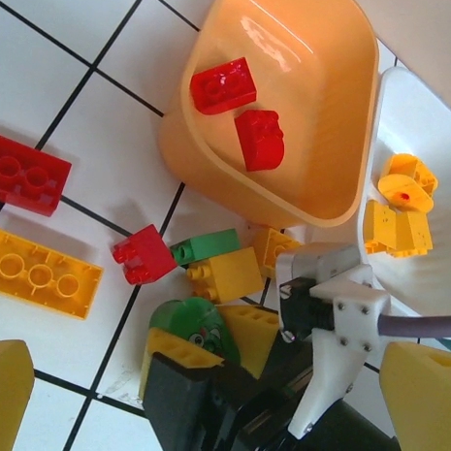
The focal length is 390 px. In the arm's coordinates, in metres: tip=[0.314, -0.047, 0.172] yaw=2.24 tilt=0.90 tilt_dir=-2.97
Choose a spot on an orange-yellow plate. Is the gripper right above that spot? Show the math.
Orange-yellow plate: at (36, 273)
Spot straight below the gripper: (63, 346)
Offset right in the picture ~ -0.022 m
Offset up in the picture ~ 0.039 m
Picture right, in the arm's axes = (cos(yaw), sin(yaw)) = (cos(2.24), sin(2.24)) = (-0.620, 0.784)
Picture up, in the arm's axes = (-sin(yaw), cos(yaw)) = (-0.784, -0.620)
Move = offset right * picture right + offset up * picture up = -0.022 * (-0.620, 0.784) + 0.039 * (-0.784, -0.620) = (-0.017, -0.041) m
Goal = tip + move = (0.314, -0.047) + (-0.017, -0.041) = (0.297, -0.088) m
Distance to move = sqrt((-0.017)**2 + (-0.041)**2) = 0.044 m
Lined up (within 0.02 m)? 0.044 >= 0.02, so no
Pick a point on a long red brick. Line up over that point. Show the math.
Long red brick: at (2, 166)
Spot straight below the gripper: (63, 346)
Offset right in the picture ~ -0.048 m
Offset up in the picture ~ 0.097 m
Picture right, in the arm's axes = (cos(yaw), sin(yaw)) = (cos(2.24), sin(2.24)) = (-0.620, 0.784)
Picture up, in the arm's axes = (-sin(yaw), cos(yaw)) = (-0.784, -0.620)
Move = offset right * picture right + offset up * picture up = -0.048 * (-0.620, 0.784) + 0.097 * (-0.784, -0.620) = (-0.046, -0.098) m
Goal = tip + move = (0.314, -0.047) + (-0.046, -0.098) = (0.268, -0.145) m
Distance to move = sqrt((-0.046)**2 + (-0.098)**2) = 0.108 m
Lined up already (within 0.02 m)? 0.108 >= 0.02, so no
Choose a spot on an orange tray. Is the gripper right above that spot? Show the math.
Orange tray: at (319, 73)
Spot straight below the gripper: (63, 346)
Offset right in the picture ~ 0.224 m
Offset up in the picture ~ 0.270 m
Picture right, in the arm's axes = (cos(yaw), sin(yaw)) = (cos(2.24), sin(2.24)) = (-0.620, 0.784)
Picture up, in the arm's axes = (-sin(yaw), cos(yaw)) = (-0.784, -0.620)
Move = offset right * picture right + offset up * picture up = 0.224 * (-0.620, 0.784) + 0.270 * (-0.784, -0.620) = (-0.351, 0.008) m
Goal = tip + move = (0.314, -0.047) + (-0.351, 0.008) = (-0.037, -0.039) m
Distance to move = sqrt((-0.351)**2 + 0.008**2) = 0.351 m
Lined up (within 0.02 m)? 0.351 >= 0.02, so no
